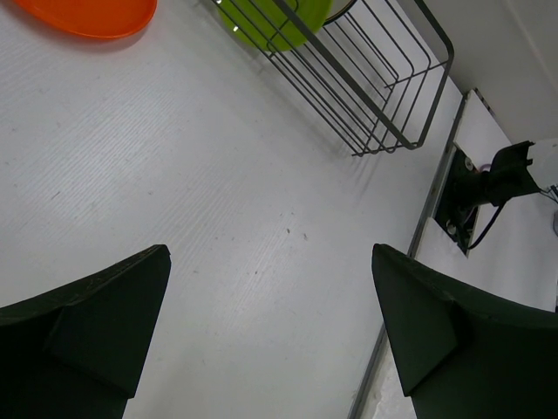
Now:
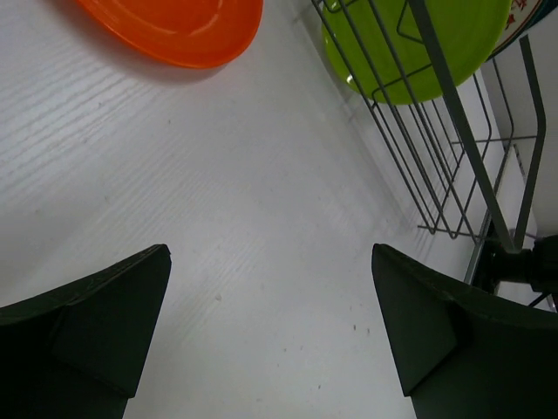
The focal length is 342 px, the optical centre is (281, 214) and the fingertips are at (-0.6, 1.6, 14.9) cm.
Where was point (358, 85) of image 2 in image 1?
[254, 43]
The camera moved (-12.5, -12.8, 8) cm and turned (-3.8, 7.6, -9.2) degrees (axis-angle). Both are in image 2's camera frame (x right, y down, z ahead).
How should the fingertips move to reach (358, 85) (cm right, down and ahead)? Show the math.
Same point in image 1: (254, 43)
Lens distortion: small
With the camera's turn undone = (254, 43) rotated by (3.8, -7.6, 9.2) degrees = (237, 5)
Parallax in x = 237 − 358 = -121 px
Pixels from centre = 237 − 281 = -44 px
Depth = (focal length × move right − pixels from centre × move ahead) ÷ parallax = (342 × (-12.5) − (-44) × 8) ÷ (-121) = (-4275 − (-352)) ÷ (-121) = -3923 ÷ (-121) = 32.4 cm
Right of the camera = (x − centre x) × depth ÷ focal length = (358 − 281) × 32.4 ÷ 342 = 7.3 cm
Down from the camera = (y − centre y) × depth ÷ focal length = (85 − 214) × 32.4 ÷ 342 = -12.2 cm
Offset = (right, down, depth) − fingertips = (7.3, -12.2, 32.4) − (-0.6, 1.6, 14.9) = (7.9, -13.8, 17.5) cm
Would the fingertips close on that exact spot? no
